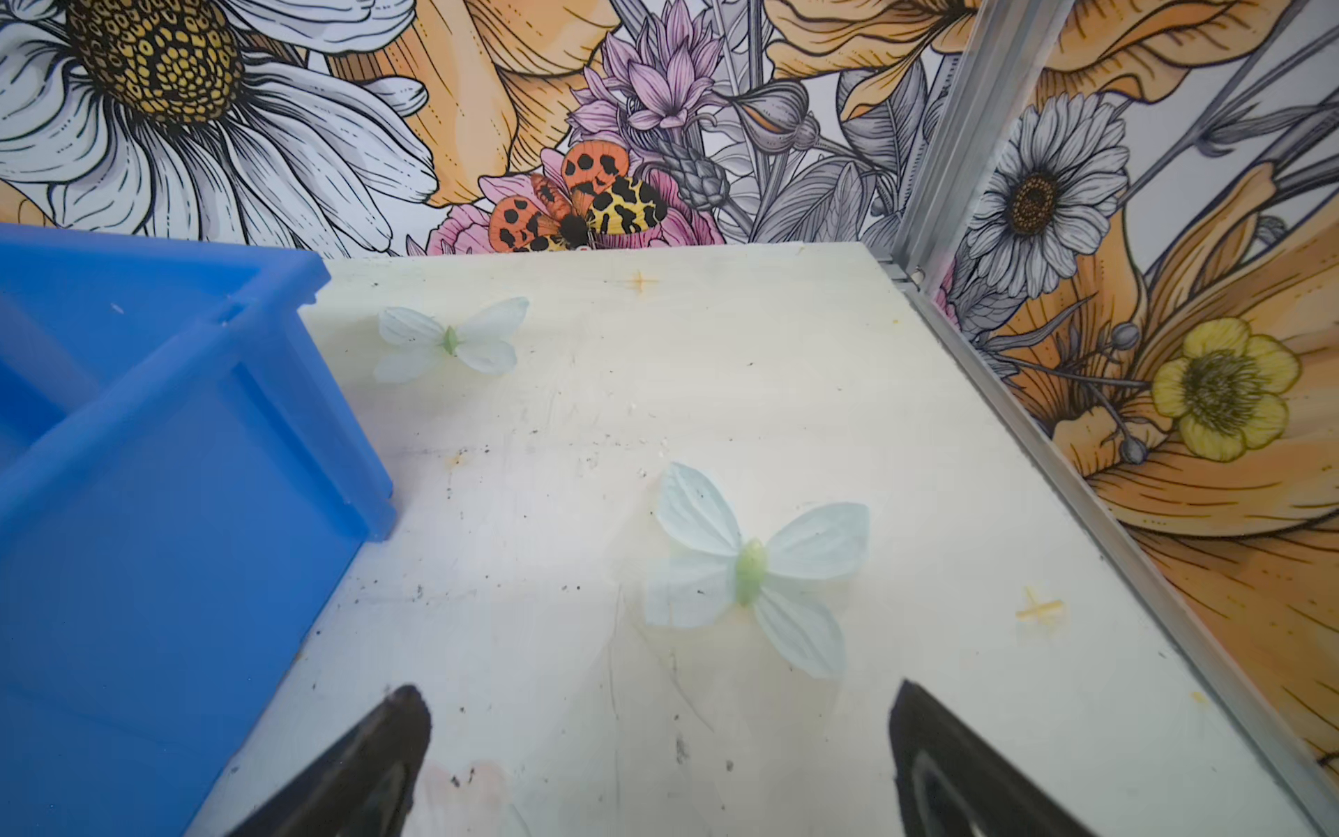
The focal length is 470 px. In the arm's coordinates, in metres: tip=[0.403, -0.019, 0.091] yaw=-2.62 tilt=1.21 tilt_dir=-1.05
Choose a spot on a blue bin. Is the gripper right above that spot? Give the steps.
Blue bin: at (197, 483)
Spot straight below the gripper: (652, 787)
Offset right in the picture ≈ -0.131 m
Offset up in the picture ≈ 0.058 m
Picture right, in the arm's axes = (cos(yaw), sin(yaw)) = (cos(-2.62), sin(-2.62)) = (-0.867, -0.498)
Picture up, in the arm's axes = (-sin(yaw), cos(yaw)) = (0.498, -0.867)
Move = offset right × picture right + offset up × picture up = -0.131 × (-0.867, -0.498) + 0.058 × (0.498, -0.867) = (0.142, 0.015) m
Target = tip + move = (0.403, -0.019) + (0.142, 0.015) = (0.545, -0.004) m
Length of the move = √(0.142² + 0.015²) = 0.143 m
Lined up (within 0.02 m)? 0.143 ≥ 0.02, so no
